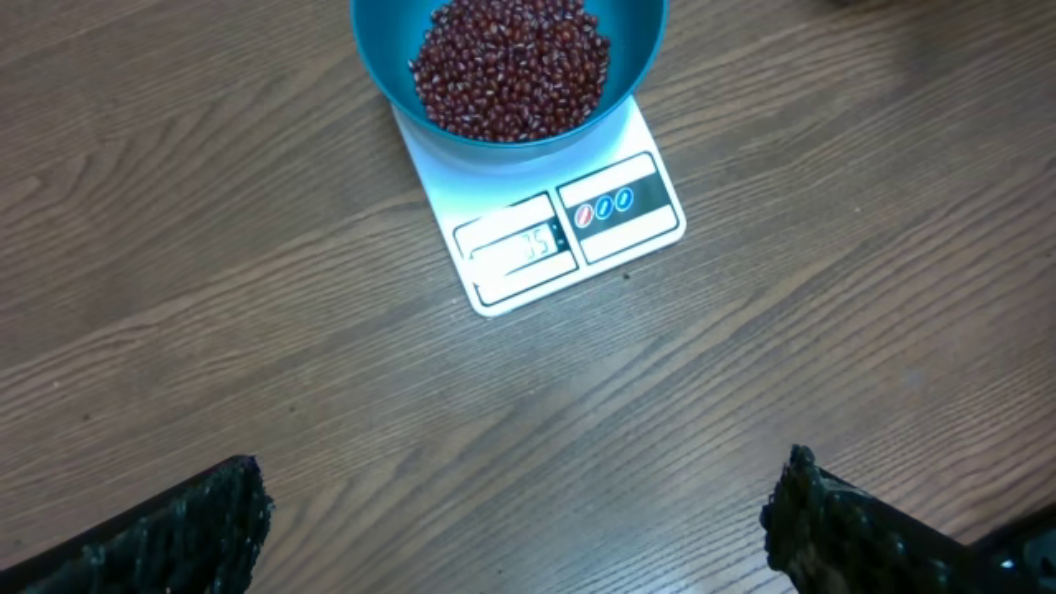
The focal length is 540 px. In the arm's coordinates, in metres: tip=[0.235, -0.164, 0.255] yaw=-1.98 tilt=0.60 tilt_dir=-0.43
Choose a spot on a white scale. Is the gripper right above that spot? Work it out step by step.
White scale: pixel (548, 220)
Where the gripper would land: (521, 407)
Offset right in the image ~ 0.016 m
Offset up in the image ~ 0.121 m
Image right, in the arm's axes = (cos(yaw), sin(yaw)) = (cos(-1.98), sin(-1.98)) = (-0.398, -0.917)
Image up, in the arm's axes = (-sin(yaw), cos(yaw)) = (0.917, -0.398)
Move = offset right * image right + offset up * image up = 0.016 * (-0.398, -0.917) + 0.121 * (0.917, -0.398) = (0.105, -0.063) m
New position = tip + move = (0.235, -0.164) + (0.105, -0.063) = (0.340, -0.227) m
Length of the move = sqrt(0.105**2 + (-0.063)**2) = 0.122 m
Lined up (within 0.02 m)? 0.122 >= 0.02, so no
